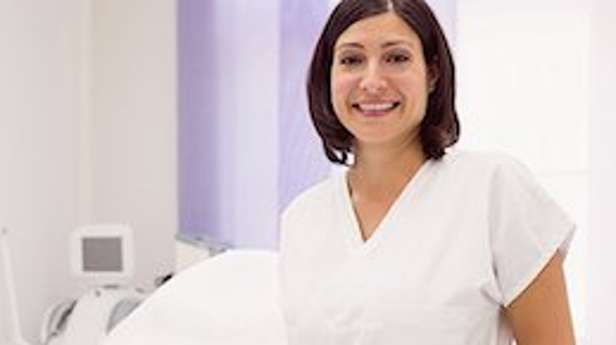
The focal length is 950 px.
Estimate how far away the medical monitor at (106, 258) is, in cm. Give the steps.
Endpoints: (70, 254), (134, 254)
Actual size ≈ 22.4 cm
Size in the image = 134 − 70 = 64 px
Distance from the camera = focal length × actual size ÷ size in the image = 950 × 22.4 ÷ 64 = 332.5 cm
